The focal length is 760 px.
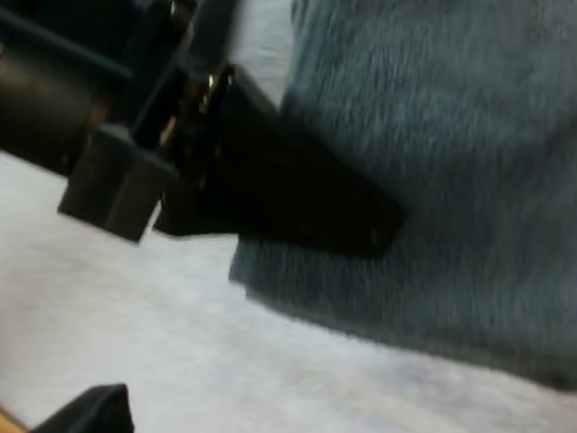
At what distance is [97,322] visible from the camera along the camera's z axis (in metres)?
0.49

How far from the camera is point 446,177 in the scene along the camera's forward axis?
318mm

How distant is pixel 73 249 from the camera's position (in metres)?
0.52

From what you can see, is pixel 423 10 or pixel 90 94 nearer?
pixel 90 94

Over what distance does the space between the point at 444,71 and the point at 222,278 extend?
17.5 centimetres

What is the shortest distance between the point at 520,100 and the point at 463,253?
0.220ft

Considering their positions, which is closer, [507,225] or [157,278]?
[507,225]

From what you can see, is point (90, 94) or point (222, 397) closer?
point (90, 94)

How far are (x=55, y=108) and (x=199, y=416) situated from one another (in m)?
0.24

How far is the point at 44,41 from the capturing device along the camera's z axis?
23.1cm

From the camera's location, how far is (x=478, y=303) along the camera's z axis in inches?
12.06

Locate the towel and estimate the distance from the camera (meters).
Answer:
(492, 163), 0.310 meters

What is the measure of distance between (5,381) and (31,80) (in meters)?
0.38

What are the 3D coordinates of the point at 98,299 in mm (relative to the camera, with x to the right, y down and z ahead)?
(-121, 53, 498)

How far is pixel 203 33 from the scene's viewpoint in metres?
0.46

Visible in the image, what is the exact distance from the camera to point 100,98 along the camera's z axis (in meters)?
0.23

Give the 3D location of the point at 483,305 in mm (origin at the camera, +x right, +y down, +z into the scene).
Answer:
(79, 36, 305)

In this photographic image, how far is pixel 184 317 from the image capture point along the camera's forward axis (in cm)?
44.2
